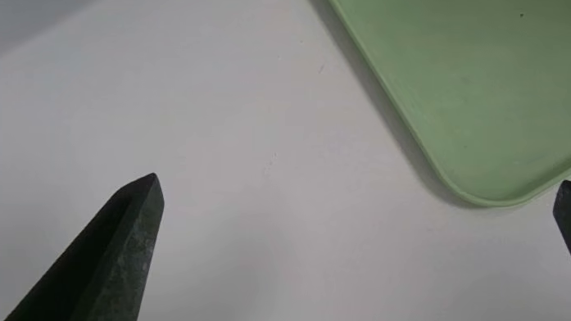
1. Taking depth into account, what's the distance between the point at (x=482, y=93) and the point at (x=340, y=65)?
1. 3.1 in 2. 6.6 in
1
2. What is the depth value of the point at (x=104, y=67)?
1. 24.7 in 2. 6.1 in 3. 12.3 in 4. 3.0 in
3
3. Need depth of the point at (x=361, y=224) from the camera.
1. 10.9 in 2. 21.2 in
1
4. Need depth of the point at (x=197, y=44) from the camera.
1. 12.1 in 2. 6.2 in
1
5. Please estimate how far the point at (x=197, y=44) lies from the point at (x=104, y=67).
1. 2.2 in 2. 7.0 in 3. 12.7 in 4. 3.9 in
1
